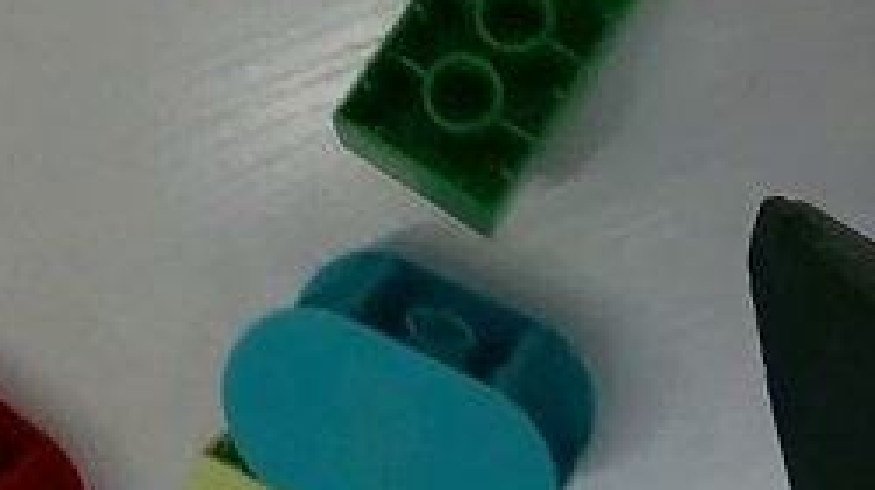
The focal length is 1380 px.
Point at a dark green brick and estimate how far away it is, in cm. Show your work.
Location: (491, 54)
Edge pixels: (408, 8), (566, 111)
Apparent span = sqrt((566 - 408)^2 + (111 - 8)^2) = 189 px
True span: about 3.2 cm
Depth = focal length * true span / apparent span = 1380 * 3.2 / 189 = 23.4 cm
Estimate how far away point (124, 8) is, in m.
0.275
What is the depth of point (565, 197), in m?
0.251
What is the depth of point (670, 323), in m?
0.249
